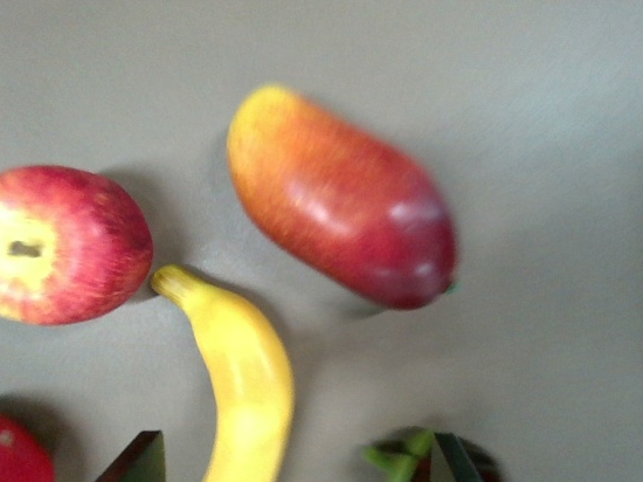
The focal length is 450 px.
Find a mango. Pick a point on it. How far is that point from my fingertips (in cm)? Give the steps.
Where the fingertips would meet: at (297, 457), depth ≈ 16.4 cm
Mango: at (340, 199), depth ≈ 18.1 cm
Forward = object depth - fingertip depth = 18.1 - 16.4 = 1.7 cm
Right of the fingertips ≈ 1.6 cm
Down from the fingertips ≈ -9.7 cm
Total distance = √(forward² + right² + down²) = √(1.7² + 1.6² + (-9.7)²) = 10.0 cm
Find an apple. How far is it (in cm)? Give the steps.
Position in the image: (48, 245)
Edge pixels: (52, 166), (52, 324)
Apparent span = 324 - 166 = 158 px
Actual span ≈ 6.4 cm
Distance = focal length · actual span / apparent span = 450 · 6.4 / 158 = 18.2 cm
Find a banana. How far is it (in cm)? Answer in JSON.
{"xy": [242, 434], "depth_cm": 21.3}
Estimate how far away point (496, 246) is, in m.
0.239
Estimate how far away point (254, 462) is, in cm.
21.4
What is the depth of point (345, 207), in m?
0.182
